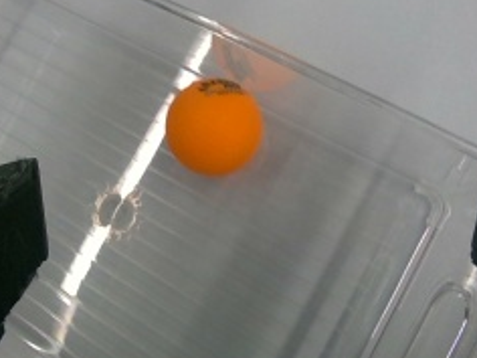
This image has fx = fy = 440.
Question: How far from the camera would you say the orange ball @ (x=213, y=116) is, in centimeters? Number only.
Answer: 16.9

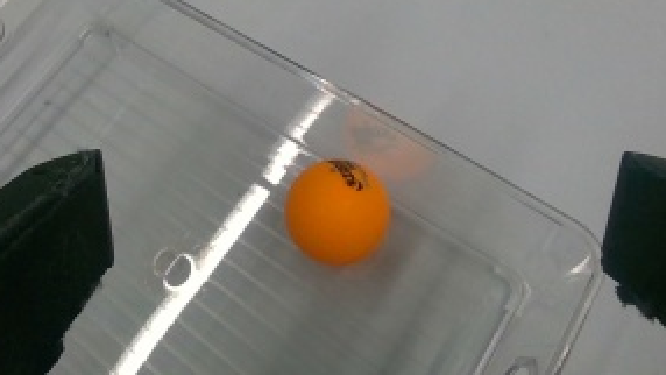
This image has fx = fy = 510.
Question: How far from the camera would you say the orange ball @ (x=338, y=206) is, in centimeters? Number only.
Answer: 18.0

